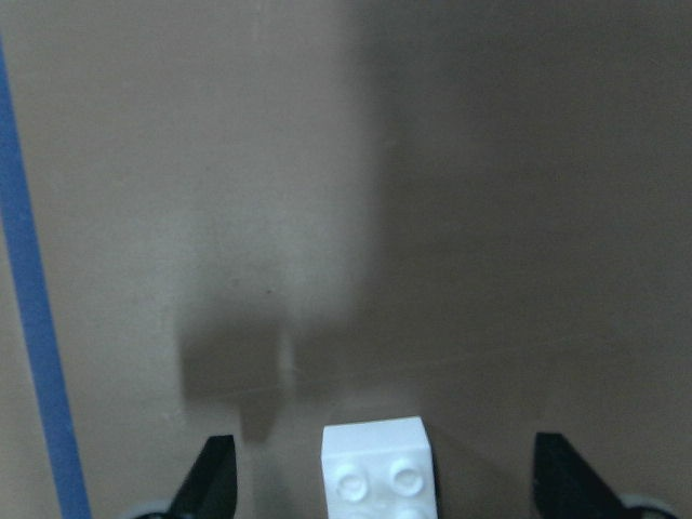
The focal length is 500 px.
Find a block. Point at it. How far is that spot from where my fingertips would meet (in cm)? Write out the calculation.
Where the fingertips would meet: pixel (387, 441), depth ~ 16.0 cm
Block: pixel (378, 476), depth ~ 16.1 cm
Forward = object depth - fingertip depth = 16.1 - 16.0 = 0.1 cm
Right of the fingertips ~ -0.3 cm
Down from the fingertips ~ 1.2 cm
Distance = sqrt(forward**2 + right**2 + down**2) = sqrt(0.1**2 + (-0.3)**2 + 1.2**2) = 1.2 cm
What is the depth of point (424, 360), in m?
0.175
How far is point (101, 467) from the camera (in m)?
0.178
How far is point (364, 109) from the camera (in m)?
0.164
